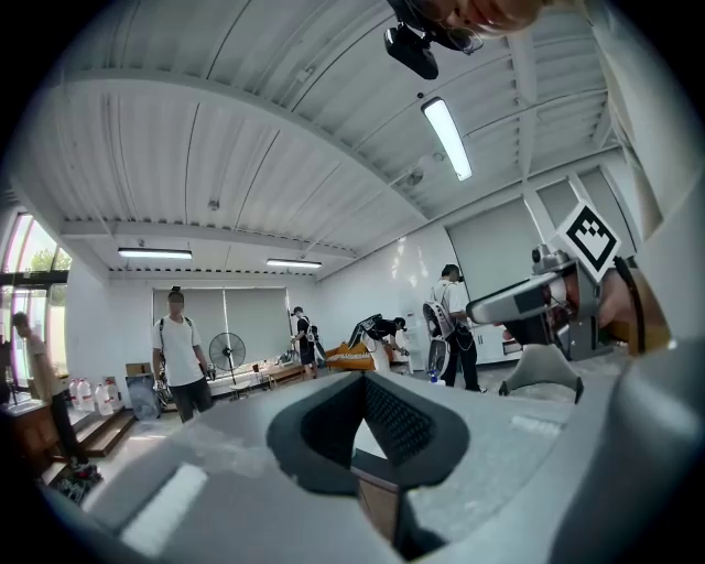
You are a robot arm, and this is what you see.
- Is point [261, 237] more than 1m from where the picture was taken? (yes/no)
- yes
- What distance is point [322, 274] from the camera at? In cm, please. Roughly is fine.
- roughly 487cm
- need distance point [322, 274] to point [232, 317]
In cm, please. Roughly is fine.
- roughly 267cm
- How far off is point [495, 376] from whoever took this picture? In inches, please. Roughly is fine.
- roughly 65in
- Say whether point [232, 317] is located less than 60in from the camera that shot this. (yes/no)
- no
